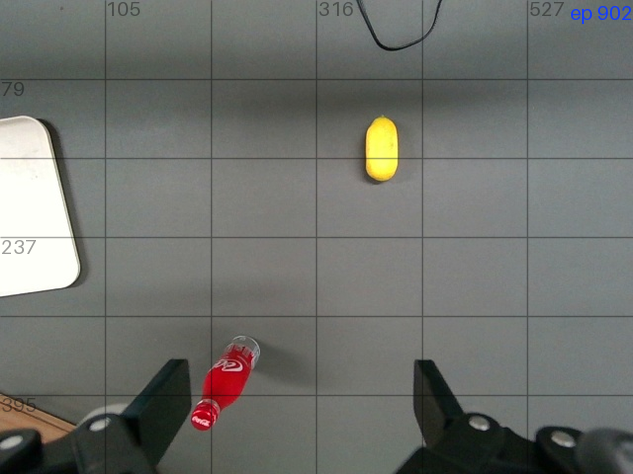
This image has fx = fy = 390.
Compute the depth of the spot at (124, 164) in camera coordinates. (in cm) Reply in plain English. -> Close to 57.3 cm.
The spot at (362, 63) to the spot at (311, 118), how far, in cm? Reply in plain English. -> ~10.1 cm
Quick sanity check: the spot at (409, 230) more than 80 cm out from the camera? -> Nope
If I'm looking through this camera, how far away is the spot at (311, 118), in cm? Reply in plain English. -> Close to 55.5 cm.
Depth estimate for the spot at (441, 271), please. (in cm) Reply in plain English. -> Roughly 58.2 cm from the viewpoint.
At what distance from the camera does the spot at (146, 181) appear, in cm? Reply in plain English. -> 57.5 cm from the camera.
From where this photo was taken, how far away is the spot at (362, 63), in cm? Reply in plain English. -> Estimated at 54.2 cm.
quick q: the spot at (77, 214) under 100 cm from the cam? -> Yep
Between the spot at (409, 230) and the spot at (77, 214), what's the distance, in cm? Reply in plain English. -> roughly 49.2 cm
